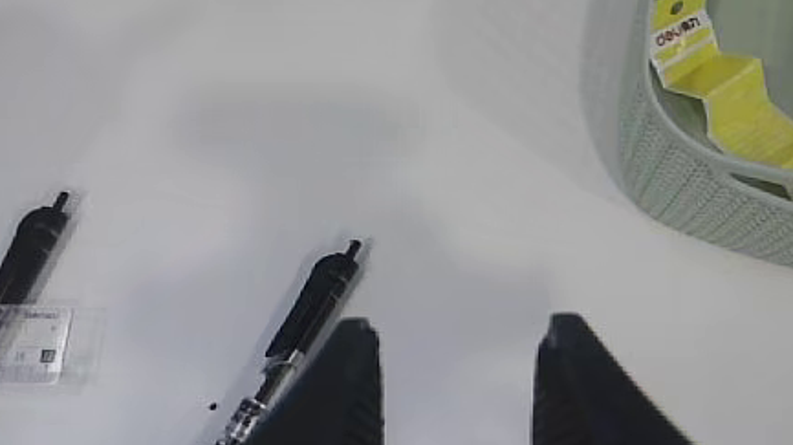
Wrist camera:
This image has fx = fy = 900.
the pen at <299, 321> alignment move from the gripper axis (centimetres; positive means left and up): [5.7, -13.2]
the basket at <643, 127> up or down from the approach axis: down
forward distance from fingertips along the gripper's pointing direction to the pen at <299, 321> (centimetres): 19.7
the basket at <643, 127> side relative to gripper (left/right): right
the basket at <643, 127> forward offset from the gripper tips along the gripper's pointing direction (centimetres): 21.2
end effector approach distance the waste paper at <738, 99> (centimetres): 28.4
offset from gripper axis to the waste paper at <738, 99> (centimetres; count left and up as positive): [-13.6, -7.5]
